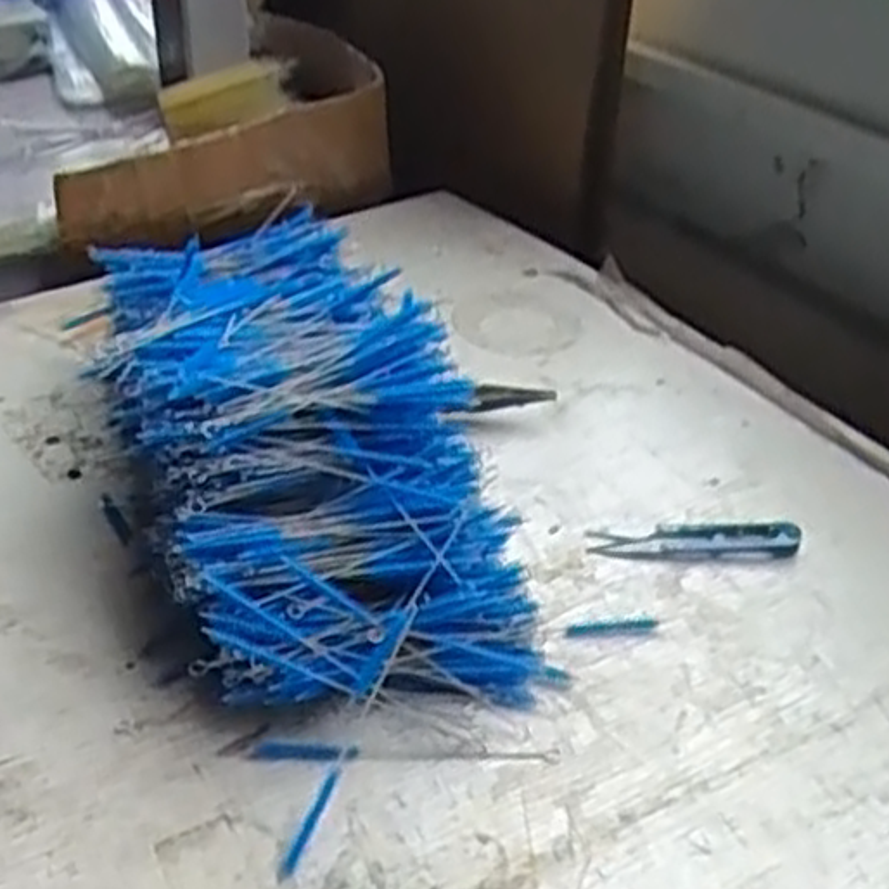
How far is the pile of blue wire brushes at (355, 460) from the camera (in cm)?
63.1
